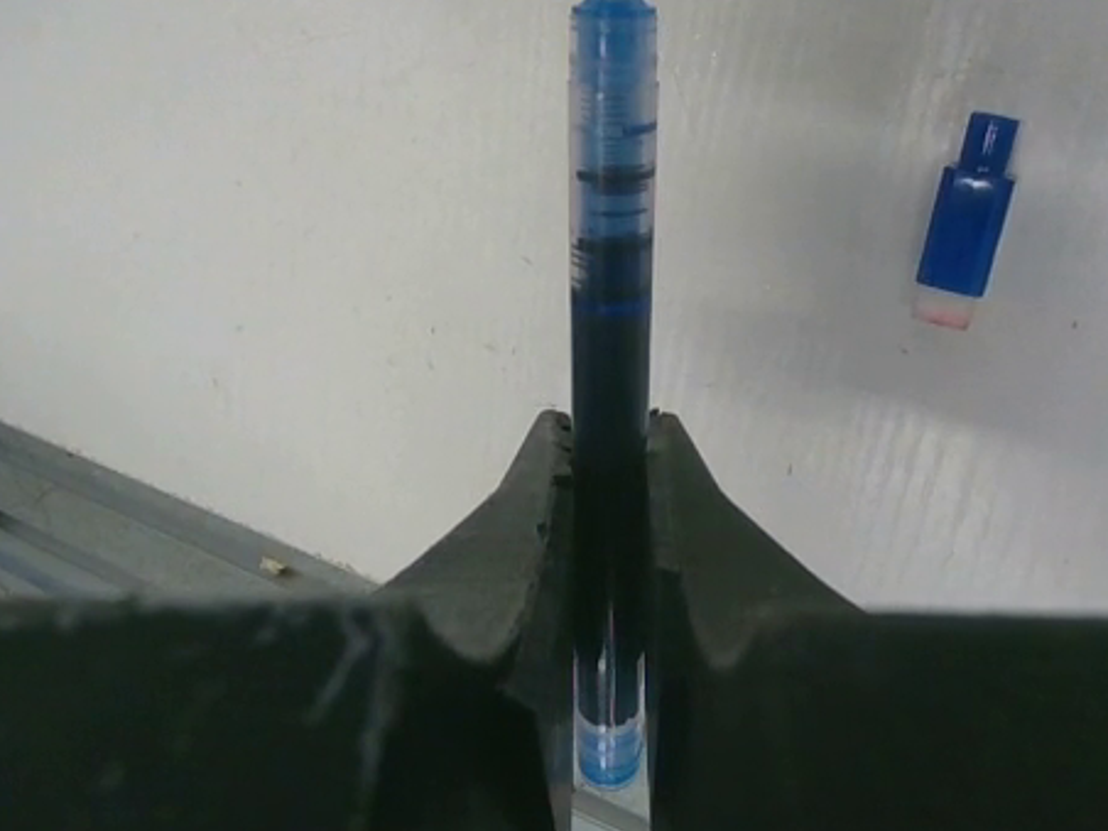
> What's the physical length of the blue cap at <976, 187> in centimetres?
3.3 centimeters
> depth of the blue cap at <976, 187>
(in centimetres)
17.5 centimeters
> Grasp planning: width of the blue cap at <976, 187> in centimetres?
1.3 centimeters
